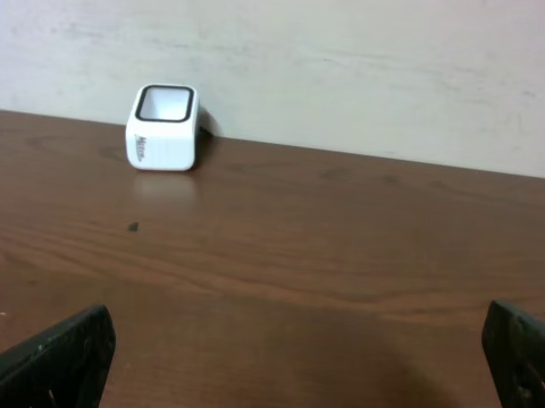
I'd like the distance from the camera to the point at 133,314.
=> 302 mm.
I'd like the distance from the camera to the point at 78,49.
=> 578 mm.
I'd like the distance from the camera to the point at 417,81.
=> 508 mm.
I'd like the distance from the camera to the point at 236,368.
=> 264 mm.
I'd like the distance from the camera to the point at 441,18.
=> 464 mm.
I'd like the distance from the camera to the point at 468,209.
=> 459 mm.
